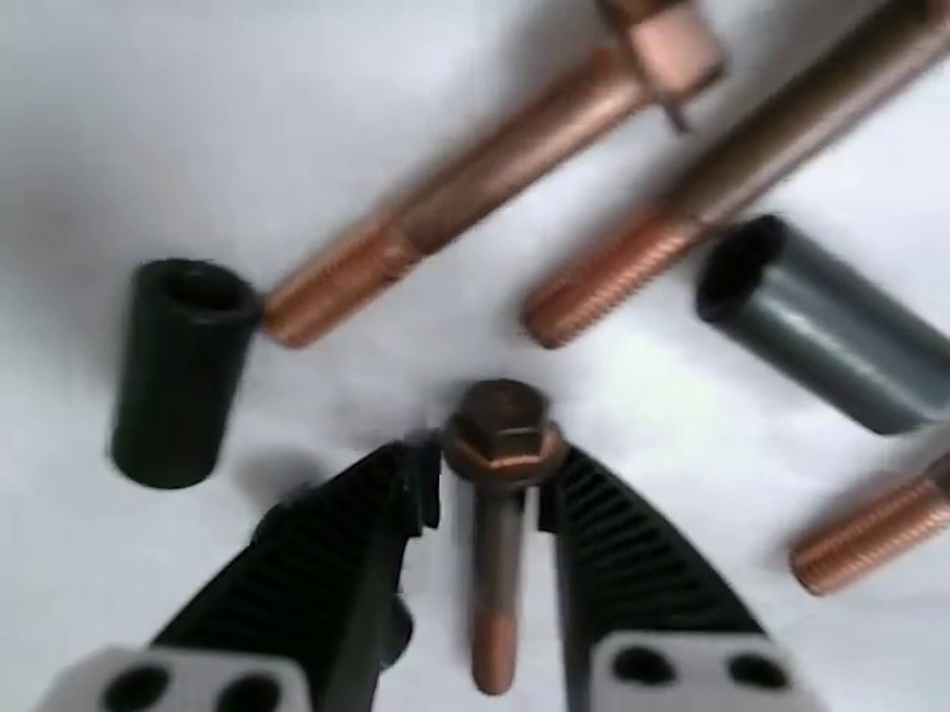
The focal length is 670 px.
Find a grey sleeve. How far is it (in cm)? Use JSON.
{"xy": [833, 341], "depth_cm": 8.0}
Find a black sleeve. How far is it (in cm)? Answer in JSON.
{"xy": [178, 373], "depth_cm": 9.3}
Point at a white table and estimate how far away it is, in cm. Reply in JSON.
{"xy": [297, 119], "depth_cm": 8.9}
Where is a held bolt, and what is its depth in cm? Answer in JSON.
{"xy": [498, 577], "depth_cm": 11.7}
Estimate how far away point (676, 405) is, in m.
0.103
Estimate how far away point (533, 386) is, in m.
0.104
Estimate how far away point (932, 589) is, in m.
0.116
